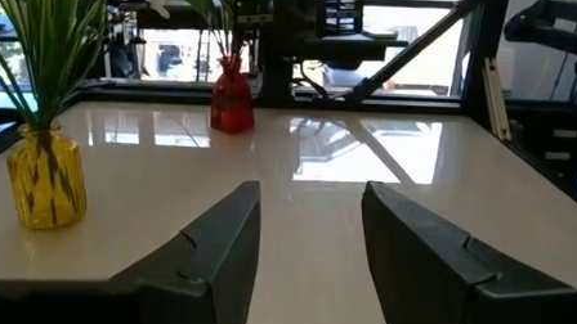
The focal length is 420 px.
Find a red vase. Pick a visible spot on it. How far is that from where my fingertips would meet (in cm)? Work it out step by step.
Where the fingertips would meet: pixel (315, 199), depth ≈ 11.0 cm
Red vase: pixel (231, 104), depth ≈ 63.0 cm
Forward = object depth − fingertip depth = 63.0 − 11.0 = 52.0 cm
Right of the fingertips ≈ -7.9 cm
Down from the fingertips ≈ -5.2 cm
Distance = √(forward² + right² + down²) = √(52.0² + (-7.9)² + (-5.2)²) = 52.9 cm
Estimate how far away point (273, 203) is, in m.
0.455
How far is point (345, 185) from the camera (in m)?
0.500
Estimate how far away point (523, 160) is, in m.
0.591
